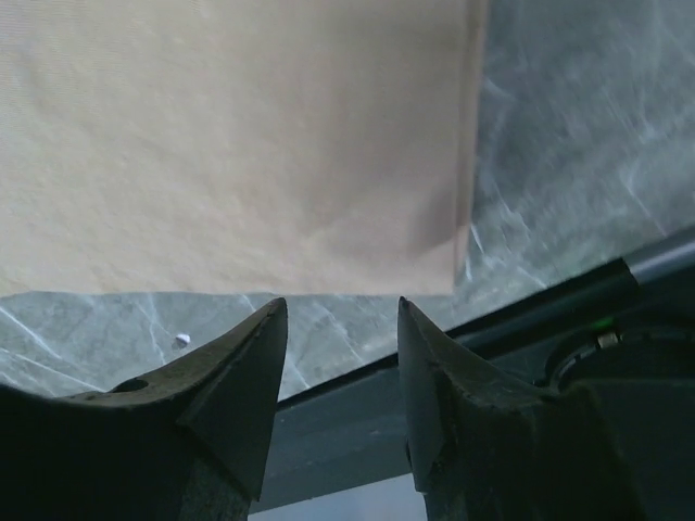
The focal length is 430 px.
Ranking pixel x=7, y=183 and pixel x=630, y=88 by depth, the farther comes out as pixel x=7, y=183.
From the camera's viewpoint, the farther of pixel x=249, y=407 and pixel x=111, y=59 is pixel x=111, y=59.
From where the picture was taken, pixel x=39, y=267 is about 7.4 inches away.
